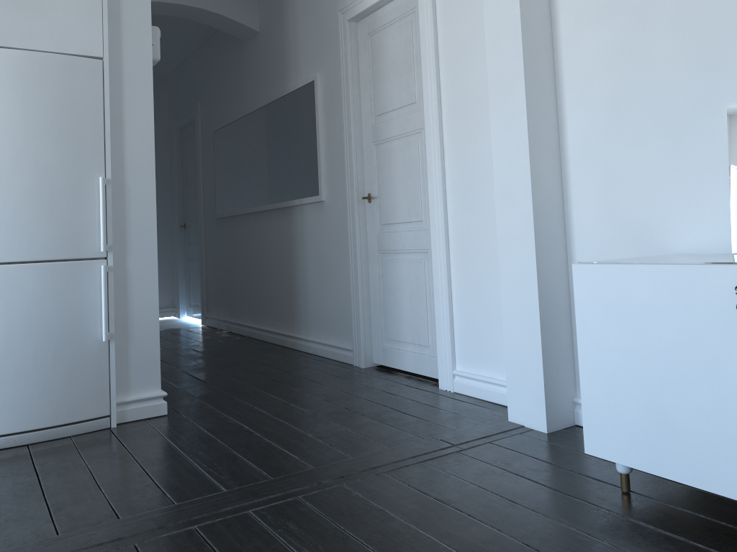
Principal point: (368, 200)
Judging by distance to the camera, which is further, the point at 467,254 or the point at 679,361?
the point at 467,254

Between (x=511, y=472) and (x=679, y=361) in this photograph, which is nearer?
(x=679, y=361)

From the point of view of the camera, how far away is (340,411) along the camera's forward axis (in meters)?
3.14

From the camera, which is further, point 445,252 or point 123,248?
point 445,252

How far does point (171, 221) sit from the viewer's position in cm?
811

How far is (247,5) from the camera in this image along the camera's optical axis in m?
5.64

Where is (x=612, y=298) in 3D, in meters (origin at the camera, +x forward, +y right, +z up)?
(1.96, 0.75, -0.30)

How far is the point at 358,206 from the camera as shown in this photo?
14.0ft

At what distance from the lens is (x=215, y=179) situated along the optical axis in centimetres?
663

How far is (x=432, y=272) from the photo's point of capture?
356cm

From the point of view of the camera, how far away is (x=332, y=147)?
4.57 meters

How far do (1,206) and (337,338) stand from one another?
2.40 metres

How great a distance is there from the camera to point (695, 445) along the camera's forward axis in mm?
1738

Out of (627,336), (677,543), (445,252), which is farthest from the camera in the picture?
(445,252)

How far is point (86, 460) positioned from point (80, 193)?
1.20 m

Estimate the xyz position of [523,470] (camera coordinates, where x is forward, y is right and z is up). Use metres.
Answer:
(2.25, 0.55, -0.96)

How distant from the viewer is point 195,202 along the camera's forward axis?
7.44 meters

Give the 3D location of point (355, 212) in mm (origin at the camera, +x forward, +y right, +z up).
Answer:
(4252, -85, -80)

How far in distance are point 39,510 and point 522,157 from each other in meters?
2.24

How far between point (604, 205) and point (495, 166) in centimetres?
51

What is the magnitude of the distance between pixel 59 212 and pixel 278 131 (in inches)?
98.7

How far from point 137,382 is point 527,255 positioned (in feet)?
6.63

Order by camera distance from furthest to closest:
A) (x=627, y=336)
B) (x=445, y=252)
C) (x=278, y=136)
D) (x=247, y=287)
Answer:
(x=247, y=287), (x=278, y=136), (x=445, y=252), (x=627, y=336)
